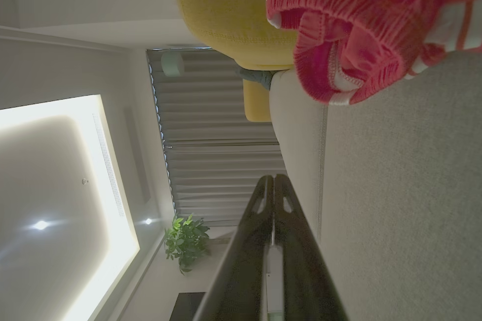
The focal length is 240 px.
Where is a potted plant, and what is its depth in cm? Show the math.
Pixel: (186, 237)
Endpoints: (167, 257), (203, 225)
Size in pixels = √((203 - 167)² + (257 - 225)²) = 48 px
Real size ≈ 71.3 cm
Distance = focal length × real size / size in pixels = 240 × 71.3 / 48 = 356.5 cm
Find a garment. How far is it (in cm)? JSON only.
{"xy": [364, 11], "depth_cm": 11.6}
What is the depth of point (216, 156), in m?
4.069
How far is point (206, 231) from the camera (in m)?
3.778
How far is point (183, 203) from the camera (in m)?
4.336
